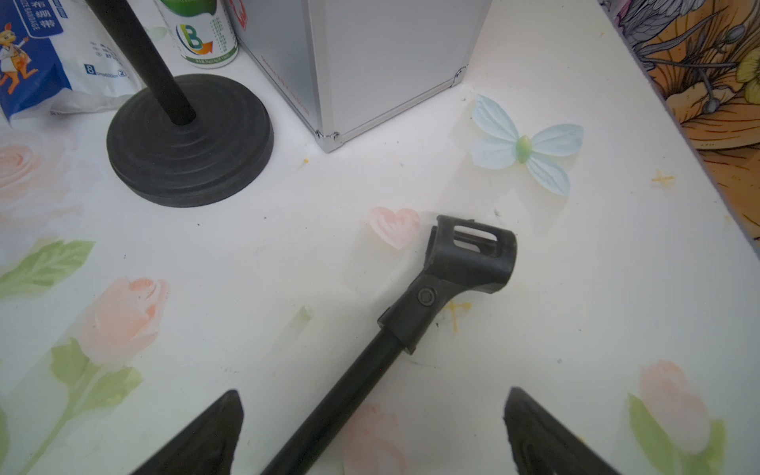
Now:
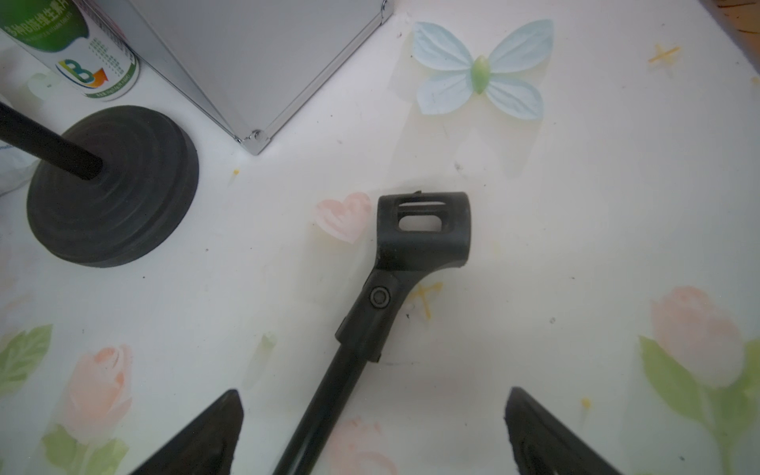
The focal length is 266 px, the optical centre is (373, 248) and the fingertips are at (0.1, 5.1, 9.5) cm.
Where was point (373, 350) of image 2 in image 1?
[411, 341]
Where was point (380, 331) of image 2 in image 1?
[421, 326]
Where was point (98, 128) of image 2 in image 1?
[197, 87]
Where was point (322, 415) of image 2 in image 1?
[351, 391]
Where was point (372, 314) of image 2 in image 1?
[417, 309]
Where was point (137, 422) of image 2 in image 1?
[157, 357]
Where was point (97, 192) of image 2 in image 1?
[184, 138]
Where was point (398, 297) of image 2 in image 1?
[440, 302]
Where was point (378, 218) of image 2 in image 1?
[436, 231]
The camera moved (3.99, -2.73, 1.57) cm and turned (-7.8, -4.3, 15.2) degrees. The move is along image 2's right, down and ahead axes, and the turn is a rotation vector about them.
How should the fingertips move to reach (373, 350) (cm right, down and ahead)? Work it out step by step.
In image 1: (411, 341)
Lens distortion: small
Without the rotation = (411, 341) rotated by (7.8, 4.3, -15.2) degrees = (448, 288)
Disparity in x = 448 - 373 = 75 px
Pixels from centre = 448 - 373 = 75 px
Depth = (focal length * move right - pixels from centre * move ahead) / disparity = (266 * 3.99 - 75 * 1.57) / 75 = (1061.34 - 117.75) / 75 = 943.59 / 75 = 12.6 cm
Right of the camera ~ 0.0 cm
Down from the camera ~ 4.5 cm
From the fingertips = (right, down, depth) - fingertips = (0.0, 4.5, 12.6) - (0.1, 5.1, 9.5) = (-0.1, -0.6, 3.1) cm
Is that point where the fingertips would close? no
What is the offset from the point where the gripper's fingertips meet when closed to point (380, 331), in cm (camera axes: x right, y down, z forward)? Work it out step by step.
In image 1: (421, 326)
Lens distortion: small
Without the rotation = (421, 326) rotated by (7.8, 4.3, -15.2) degrees = (454, 272)
Disparity in x = 454 - 380 = 74 px
Pixels from centre = 454 - 373 = 81 px
Depth = (focal length * move right - pixels from centre * move ahead) / disparity = (266 * 3.99 - 81 * 1.57) / 74 = (1061.34 - 127.17) / 74 = 934.17 / 74 = 12.6 cm
Right of the camera ~ 0.4 cm
Down from the camera ~ 3.7 cm
From the fingertips = (right, down, depth) - fingertips = (0.4, 3.7, 12.6) - (0.1, 5.1, 9.5) = (0.3, -1.4, 3.1) cm
Is that point where the fingertips would close? no
